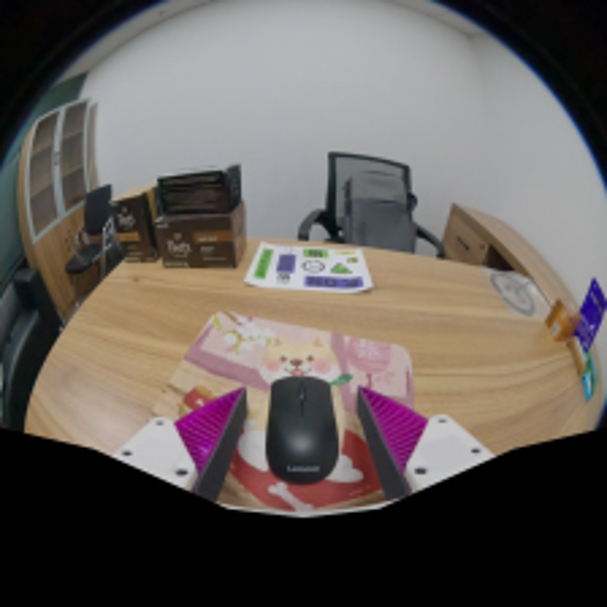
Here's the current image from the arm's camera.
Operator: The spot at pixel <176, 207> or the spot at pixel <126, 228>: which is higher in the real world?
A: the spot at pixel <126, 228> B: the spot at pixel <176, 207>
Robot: B
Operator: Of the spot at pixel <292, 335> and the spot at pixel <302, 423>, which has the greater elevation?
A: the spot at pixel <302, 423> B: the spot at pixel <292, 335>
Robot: A
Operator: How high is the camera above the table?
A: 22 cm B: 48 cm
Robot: A
